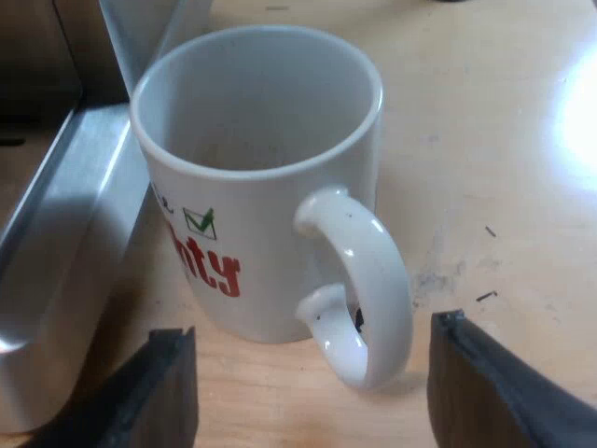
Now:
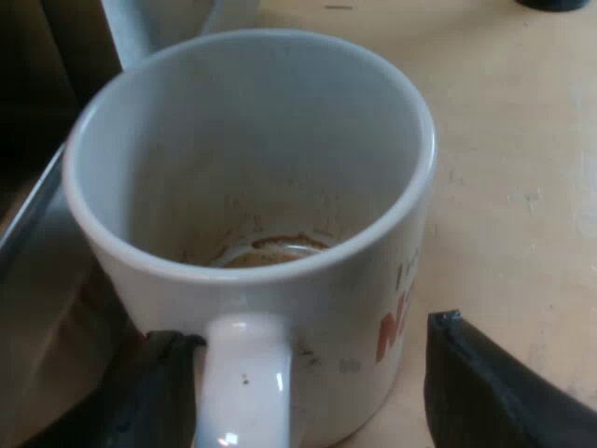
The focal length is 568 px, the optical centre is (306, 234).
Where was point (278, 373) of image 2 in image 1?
moved
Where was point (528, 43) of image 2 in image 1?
[431, 27]
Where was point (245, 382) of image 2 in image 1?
moved
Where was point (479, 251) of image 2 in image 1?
[396, 178]
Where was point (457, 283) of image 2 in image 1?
[379, 201]
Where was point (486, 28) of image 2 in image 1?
[398, 18]
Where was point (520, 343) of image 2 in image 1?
[425, 235]
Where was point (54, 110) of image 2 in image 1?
[63, 86]
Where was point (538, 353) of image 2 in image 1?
[439, 241]
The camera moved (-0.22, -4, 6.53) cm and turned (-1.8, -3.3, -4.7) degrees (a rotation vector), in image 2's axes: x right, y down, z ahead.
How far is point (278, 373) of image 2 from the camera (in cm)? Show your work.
In image 1: it moved, so can't triangulate
Estimated depth ≈ 10.3 cm
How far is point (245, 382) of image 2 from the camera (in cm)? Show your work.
In image 1: it moved, so can't triangulate
Estimated depth ≈ 10.1 cm
